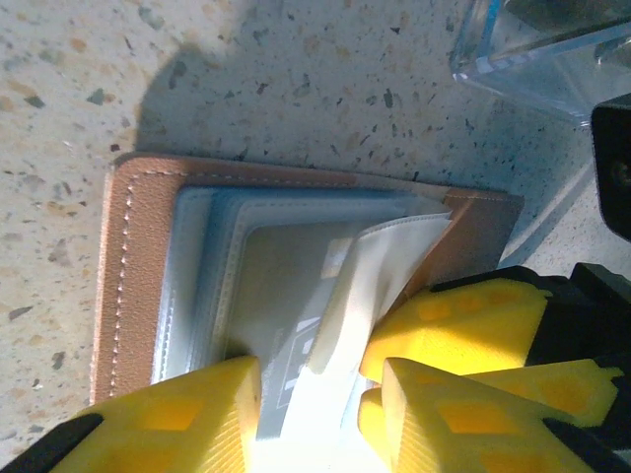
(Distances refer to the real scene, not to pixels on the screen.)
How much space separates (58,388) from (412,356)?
10.1 cm

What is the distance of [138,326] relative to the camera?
85 mm

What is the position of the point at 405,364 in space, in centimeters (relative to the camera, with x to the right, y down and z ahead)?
(2.0, 2.8, 8.3)

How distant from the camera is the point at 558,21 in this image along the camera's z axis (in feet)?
0.390

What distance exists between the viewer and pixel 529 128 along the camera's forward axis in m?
0.149

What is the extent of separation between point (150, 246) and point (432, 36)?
0.087 metres

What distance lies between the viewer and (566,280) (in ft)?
0.449

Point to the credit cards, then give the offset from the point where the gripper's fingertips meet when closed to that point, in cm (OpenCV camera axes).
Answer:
(281, 296), offset (-1.0, -1.9, 0.2)

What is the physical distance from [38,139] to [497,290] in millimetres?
135

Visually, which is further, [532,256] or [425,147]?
[532,256]

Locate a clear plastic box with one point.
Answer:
[532,49]

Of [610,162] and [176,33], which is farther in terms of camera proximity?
[610,162]

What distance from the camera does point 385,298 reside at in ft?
0.407

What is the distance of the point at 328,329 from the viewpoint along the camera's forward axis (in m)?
0.114

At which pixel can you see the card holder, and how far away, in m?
(134, 276), 0.080 m

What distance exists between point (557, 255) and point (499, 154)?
12.9 centimetres

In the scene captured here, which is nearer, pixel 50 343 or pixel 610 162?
pixel 50 343

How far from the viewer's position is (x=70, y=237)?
7.0cm

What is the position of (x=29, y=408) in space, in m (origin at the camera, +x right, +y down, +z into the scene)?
(-0.060, 0.036, 0.079)

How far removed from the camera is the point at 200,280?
0.278 ft
